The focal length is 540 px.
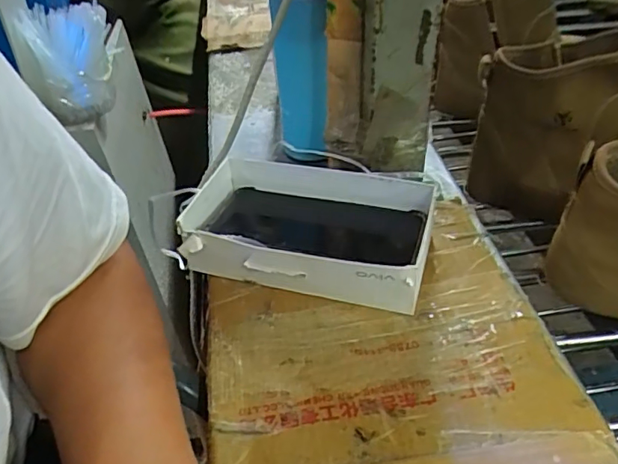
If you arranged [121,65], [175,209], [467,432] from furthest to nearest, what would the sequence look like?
[121,65], [175,209], [467,432]

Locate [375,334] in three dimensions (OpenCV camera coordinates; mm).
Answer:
(47, 72, 383)

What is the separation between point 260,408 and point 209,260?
127mm

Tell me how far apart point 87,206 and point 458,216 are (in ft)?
1.006

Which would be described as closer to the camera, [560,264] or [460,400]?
[460,400]

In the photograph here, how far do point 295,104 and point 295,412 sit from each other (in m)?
0.372

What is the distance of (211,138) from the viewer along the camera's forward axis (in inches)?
23.64

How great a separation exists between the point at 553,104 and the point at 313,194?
0.214m

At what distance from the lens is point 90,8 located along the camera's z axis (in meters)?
0.658

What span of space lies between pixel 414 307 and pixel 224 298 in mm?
144

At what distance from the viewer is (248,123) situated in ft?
2.056

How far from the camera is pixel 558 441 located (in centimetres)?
31.4

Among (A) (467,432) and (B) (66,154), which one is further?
(A) (467,432)

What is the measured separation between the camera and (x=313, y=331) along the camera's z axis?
0.389 m

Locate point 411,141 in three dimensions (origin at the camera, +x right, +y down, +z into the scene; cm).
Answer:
(8.6, -7.5, 45.1)

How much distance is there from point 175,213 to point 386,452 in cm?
33.6

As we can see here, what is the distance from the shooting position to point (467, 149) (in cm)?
61.8

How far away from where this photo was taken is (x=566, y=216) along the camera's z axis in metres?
0.393

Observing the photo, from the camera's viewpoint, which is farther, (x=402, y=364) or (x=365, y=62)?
(x=365, y=62)

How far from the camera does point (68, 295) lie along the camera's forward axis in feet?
1.026

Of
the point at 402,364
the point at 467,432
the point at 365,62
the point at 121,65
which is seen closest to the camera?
the point at 467,432

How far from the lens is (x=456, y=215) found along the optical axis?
47.5cm

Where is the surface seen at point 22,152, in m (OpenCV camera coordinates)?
(-0.128, -0.036, 0.241)
